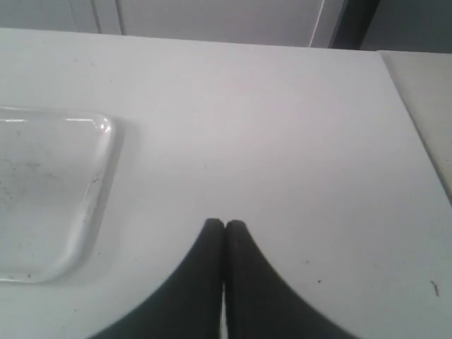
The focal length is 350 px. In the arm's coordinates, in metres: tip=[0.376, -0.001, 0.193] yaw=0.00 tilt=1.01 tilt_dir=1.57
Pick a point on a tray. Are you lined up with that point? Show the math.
Tray: at (97, 182)
Going straight down, the gripper lands: below the picture
Error right in the picture ~ -0.122 m
Error up in the picture ~ 0.142 m
Picture right, in the arm's axes = (cos(yaw), sin(yaw)) = (cos(0.00), sin(0.00)) = (1.000, 0.000)
Picture up, in the arm's axes = (-sin(yaw), cos(yaw)) = (0.000, 1.000)
Move = error right * picture right + error up * picture up = -0.122 * (1.000, 0.000) + 0.142 * (0.000, 1.000) = (-0.122, 0.142) m
New position = tip + move = (0.376, -0.001) + (-0.122, 0.142) = (0.254, 0.141) m
Distance to move = sqrt((-0.122)**2 + 0.142**2) = 0.187 m
Lined up (within 0.02 m)? 0.187 >= 0.02, so no
